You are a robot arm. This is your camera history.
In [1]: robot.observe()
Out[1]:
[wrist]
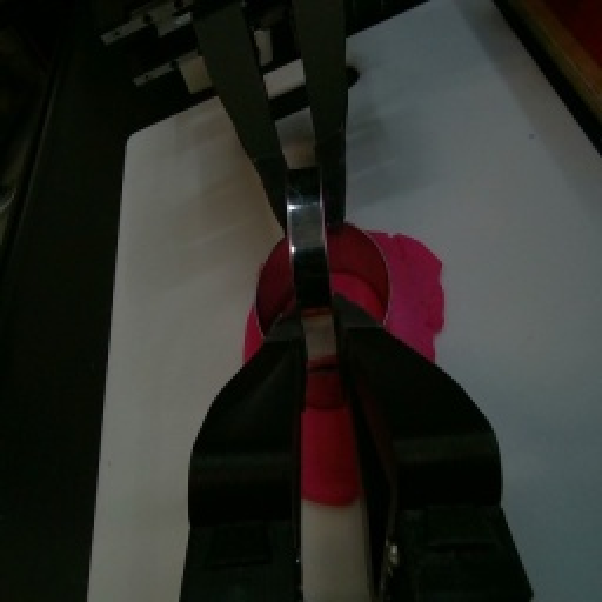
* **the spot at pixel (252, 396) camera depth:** 92 mm.
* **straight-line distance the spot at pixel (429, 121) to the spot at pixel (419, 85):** 28 mm.
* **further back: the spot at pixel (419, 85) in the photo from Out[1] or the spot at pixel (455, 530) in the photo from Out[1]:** The spot at pixel (419, 85) in the photo from Out[1].
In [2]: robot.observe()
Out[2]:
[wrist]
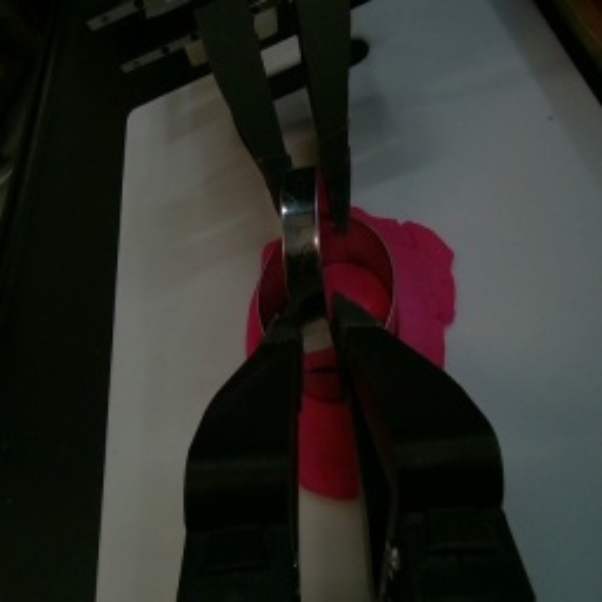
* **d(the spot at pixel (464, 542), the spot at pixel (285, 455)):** 35 mm.
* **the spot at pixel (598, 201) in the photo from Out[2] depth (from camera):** 199 mm.
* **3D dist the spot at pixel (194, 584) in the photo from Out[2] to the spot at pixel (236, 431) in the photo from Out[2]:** 23 mm.
